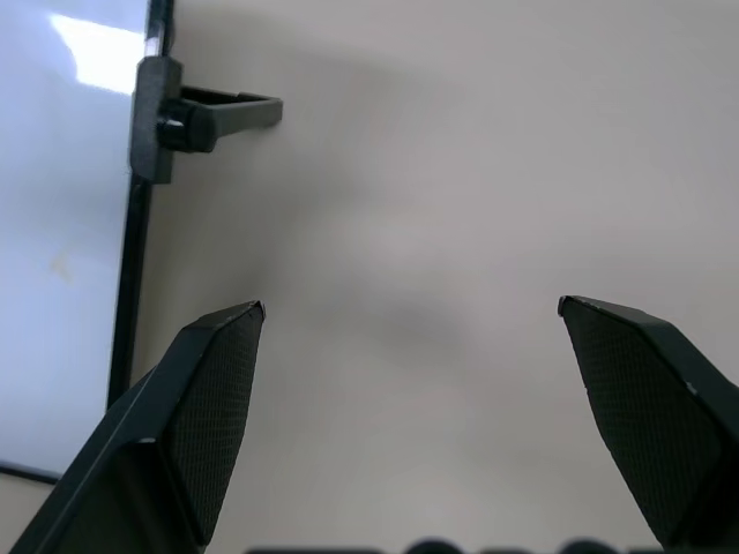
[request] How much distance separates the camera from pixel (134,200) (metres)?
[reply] 0.134m.
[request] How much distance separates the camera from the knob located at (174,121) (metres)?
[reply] 0.109m.
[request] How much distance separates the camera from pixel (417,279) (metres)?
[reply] 0.178m.
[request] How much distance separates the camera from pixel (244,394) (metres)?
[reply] 0.090m.
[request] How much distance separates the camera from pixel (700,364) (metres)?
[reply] 0.068m.
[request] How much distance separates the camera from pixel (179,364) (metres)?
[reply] 0.068m.
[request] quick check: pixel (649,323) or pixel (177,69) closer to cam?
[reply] Pixel (649,323).
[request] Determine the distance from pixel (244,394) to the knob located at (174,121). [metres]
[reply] 0.067m.
